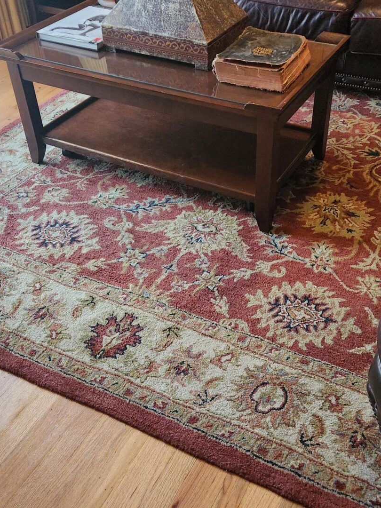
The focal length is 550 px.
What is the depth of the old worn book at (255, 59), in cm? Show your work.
Edges: (217, 55), (304, 69)
Physical span ≈ 25.9 cm
Apparent span = √((304 − 217)² + (69 − 55)²) = 88 px
Distance from the camera = focal length × physical span / apparent span = 550 × 25.9 / 88 = 161.9 cm
